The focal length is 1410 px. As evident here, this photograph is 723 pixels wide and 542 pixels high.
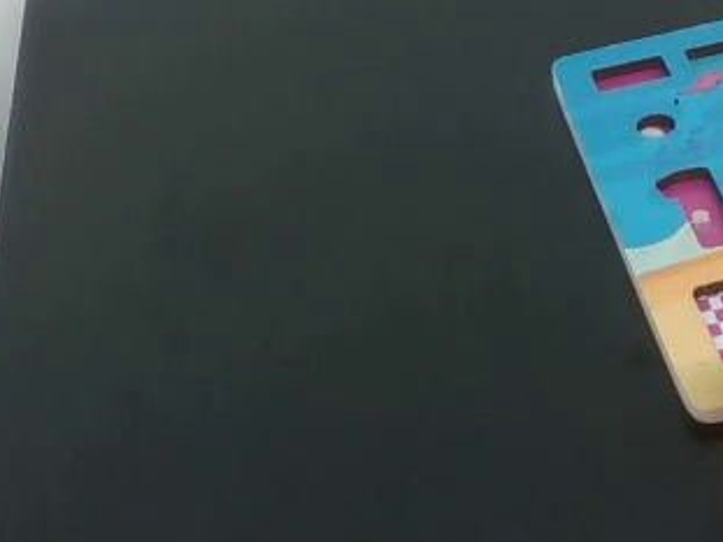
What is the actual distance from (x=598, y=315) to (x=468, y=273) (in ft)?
0.15

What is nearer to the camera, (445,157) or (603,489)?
(603,489)

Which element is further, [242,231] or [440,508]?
[242,231]

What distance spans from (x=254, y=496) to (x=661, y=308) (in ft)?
0.42

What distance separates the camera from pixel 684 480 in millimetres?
361

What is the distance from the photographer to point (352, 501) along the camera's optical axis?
14.64 inches

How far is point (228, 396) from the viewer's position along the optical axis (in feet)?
1.35

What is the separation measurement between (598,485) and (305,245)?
13.9 centimetres

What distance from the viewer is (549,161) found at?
0.47 meters

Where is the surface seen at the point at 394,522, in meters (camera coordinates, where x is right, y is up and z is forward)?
(0.008, -0.065, 0.364)

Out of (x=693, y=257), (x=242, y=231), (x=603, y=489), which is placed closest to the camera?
(x=603, y=489)

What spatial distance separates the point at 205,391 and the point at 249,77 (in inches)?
6.76

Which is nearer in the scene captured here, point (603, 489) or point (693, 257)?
point (603, 489)

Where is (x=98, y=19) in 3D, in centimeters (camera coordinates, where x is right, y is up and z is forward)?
(-11.2, 10.7, 60.2)

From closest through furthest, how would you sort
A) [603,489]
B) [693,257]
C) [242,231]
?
1. [603,489]
2. [693,257]
3. [242,231]

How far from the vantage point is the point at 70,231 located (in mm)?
486

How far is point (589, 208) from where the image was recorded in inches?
17.66

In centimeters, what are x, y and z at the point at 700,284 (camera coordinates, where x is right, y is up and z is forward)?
(9.8, -0.4, 41.2)

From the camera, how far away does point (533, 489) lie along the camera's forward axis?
0.37 metres

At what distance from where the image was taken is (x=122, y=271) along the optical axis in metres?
0.46

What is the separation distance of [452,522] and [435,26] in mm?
247

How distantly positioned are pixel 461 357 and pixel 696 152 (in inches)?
4.47

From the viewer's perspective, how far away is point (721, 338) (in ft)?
1.30
